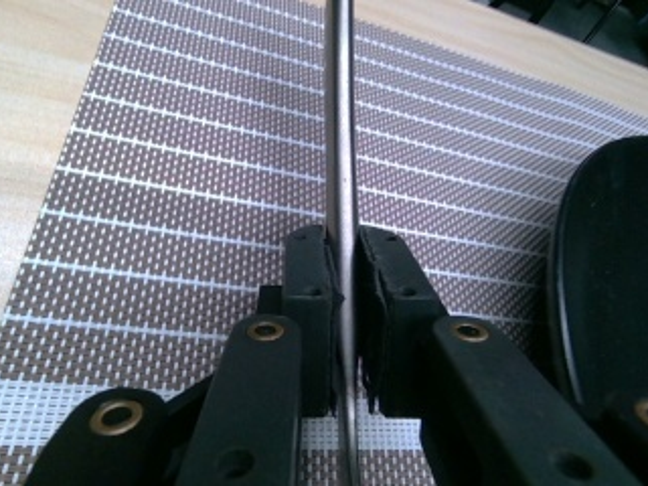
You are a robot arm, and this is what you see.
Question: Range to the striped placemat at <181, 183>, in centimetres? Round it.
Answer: about 12 cm

